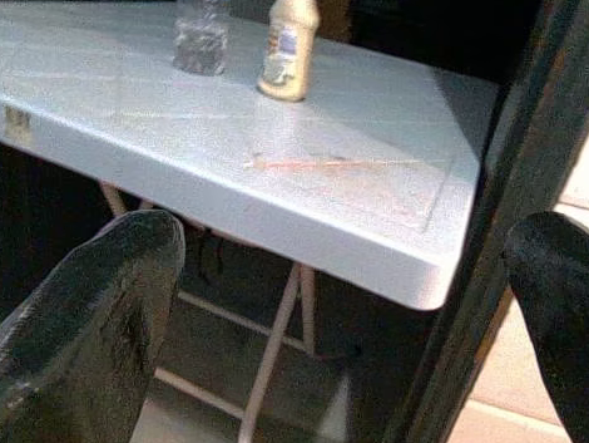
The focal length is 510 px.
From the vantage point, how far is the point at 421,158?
448mm

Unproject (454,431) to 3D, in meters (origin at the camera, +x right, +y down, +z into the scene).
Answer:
(0.177, 0.232, 0.572)

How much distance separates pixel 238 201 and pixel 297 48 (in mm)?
243

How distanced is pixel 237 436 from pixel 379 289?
2.573 ft

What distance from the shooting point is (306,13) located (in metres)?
0.50

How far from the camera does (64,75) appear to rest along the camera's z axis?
0.47 meters

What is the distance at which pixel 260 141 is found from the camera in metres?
0.42

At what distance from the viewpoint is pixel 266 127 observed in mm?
451

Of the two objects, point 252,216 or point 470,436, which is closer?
point 252,216

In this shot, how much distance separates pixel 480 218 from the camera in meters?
0.44

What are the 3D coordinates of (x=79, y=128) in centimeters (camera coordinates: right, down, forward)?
(-16.0, -6.9, 37.7)

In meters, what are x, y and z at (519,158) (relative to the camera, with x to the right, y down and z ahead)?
(0.185, -0.052, 0.413)

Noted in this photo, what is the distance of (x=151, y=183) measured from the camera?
36.8 cm

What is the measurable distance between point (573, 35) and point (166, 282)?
38.7 centimetres

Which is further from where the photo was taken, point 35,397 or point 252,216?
point 252,216

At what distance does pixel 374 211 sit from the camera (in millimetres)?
344

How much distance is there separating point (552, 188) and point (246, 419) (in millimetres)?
673

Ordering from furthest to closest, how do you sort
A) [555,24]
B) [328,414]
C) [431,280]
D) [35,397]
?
[328,414], [555,24], [431,280], [35,397]

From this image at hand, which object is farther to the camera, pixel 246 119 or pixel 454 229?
pixel 246 119

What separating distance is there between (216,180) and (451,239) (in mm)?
162

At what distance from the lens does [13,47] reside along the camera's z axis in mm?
517

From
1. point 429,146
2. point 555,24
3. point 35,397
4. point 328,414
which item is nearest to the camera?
point 35,397

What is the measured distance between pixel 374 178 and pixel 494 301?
176 mm
